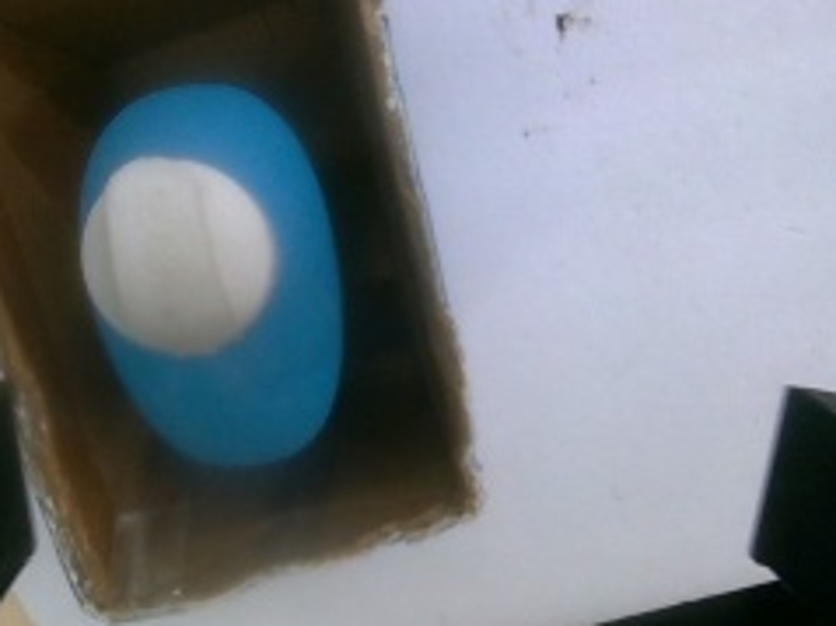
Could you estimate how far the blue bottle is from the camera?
12.4 centimetres.
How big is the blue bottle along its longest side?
My estimate is 8.1 centimetres.
